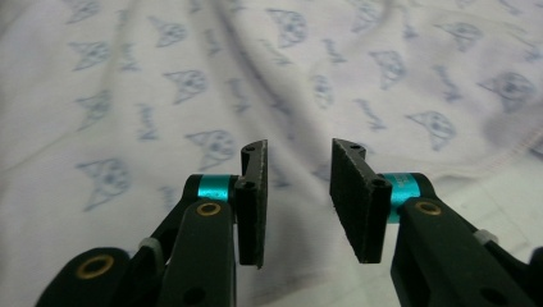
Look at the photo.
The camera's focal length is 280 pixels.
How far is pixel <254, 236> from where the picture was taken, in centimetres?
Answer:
7.8 cm
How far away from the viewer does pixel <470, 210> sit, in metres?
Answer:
0.153 m
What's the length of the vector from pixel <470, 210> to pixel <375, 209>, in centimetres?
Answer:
11.4 cm
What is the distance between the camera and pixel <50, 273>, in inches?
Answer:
5.0 in
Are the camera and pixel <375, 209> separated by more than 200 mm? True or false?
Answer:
false
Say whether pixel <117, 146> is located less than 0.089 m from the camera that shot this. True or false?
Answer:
false
